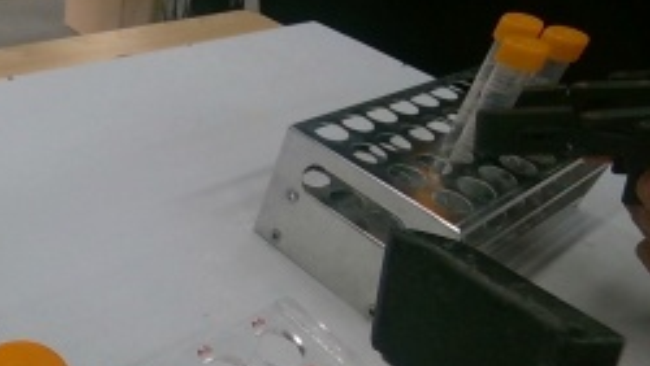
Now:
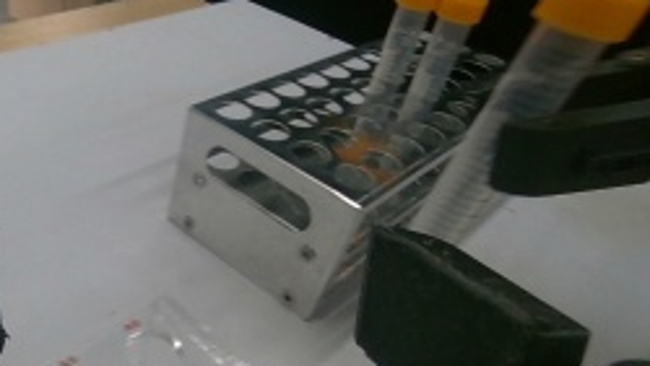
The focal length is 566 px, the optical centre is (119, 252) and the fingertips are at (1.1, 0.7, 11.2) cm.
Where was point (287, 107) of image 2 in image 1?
[382, 132]
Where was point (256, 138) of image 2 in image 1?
[355, 159]
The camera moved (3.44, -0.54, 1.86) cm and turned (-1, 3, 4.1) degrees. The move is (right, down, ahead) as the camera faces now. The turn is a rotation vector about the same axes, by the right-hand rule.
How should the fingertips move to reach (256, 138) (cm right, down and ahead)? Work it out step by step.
In image 1: (355, 159)
Lens distortion: small
Corrected for the turn = (355, 159) rotated by (1, -3, -4.1) degrees = (314, 135)
Parallax in x = 314 − 256 = 58 px
Pixels from centre = 314 − 119 = 195 px
Depth = (focal length × move right − pixels from centre × move ahead) ÷ parallax = (566 × 3.44 − 195 × 1.86) ÷ 58 = (1947.04 − 362.7) ÷ 58 = 1584.34 ÷ 58 = 27.3 cm
Right of the camera = (x − centre x) × depth ÷ focal length = (256 − 119) × 27.3 ÷ 566 = 6.6 cm
Down from the camera = (y − centre y) × depth ÷ focal length = (138 − 252) × 27.3 ÷ 566 = -5.5 cm
From the fingertips = (right, down, depth) − fingertips = (6.6, -5.5, 27.3) − (1.1, 0.7, 11.2) = (5.5, -6.2, 16.1) cm
Would closing now pinch that exact spot? no
